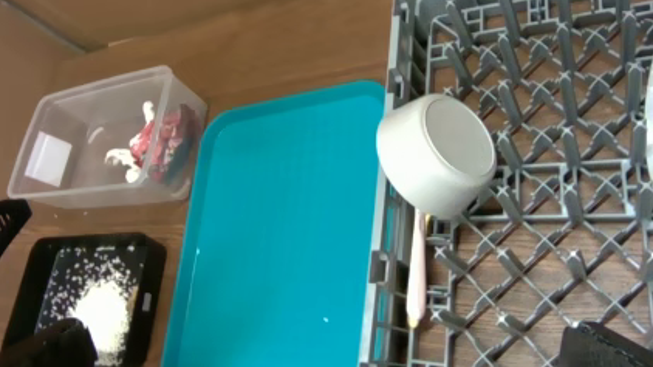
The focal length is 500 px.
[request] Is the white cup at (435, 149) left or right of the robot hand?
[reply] right
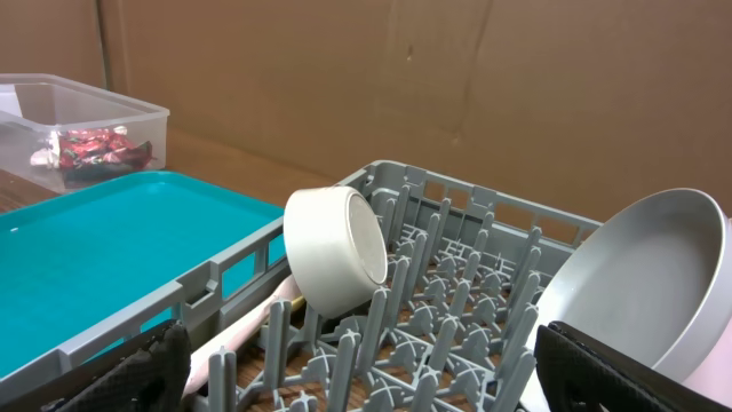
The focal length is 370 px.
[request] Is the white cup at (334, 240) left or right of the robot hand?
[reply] left
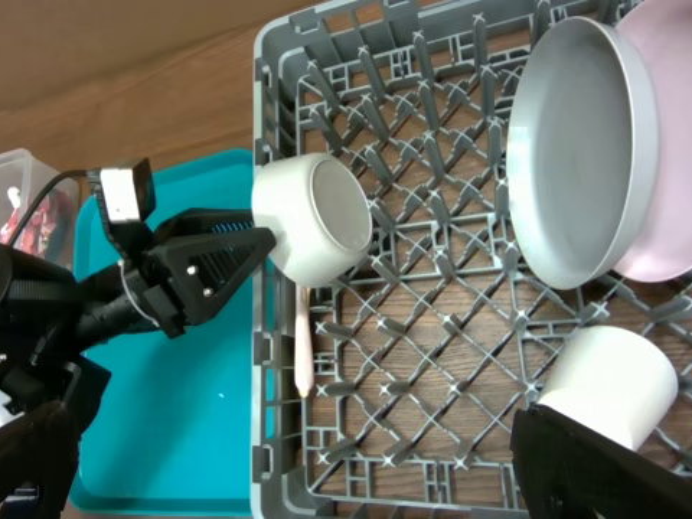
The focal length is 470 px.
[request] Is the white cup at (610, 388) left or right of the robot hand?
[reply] right
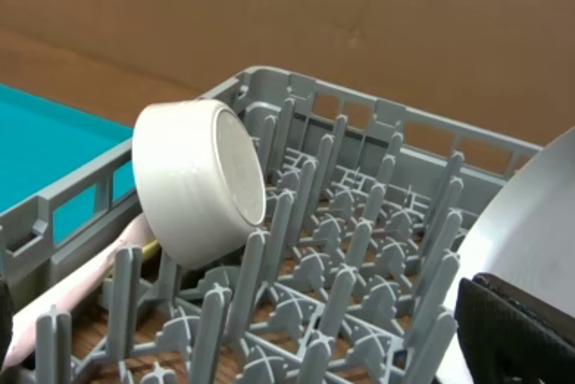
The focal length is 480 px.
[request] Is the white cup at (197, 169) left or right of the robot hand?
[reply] left
